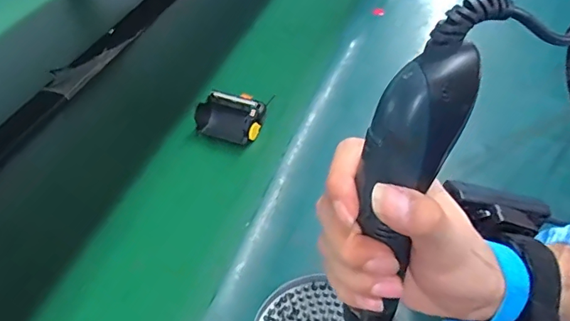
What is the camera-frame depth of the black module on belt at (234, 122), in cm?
53.2
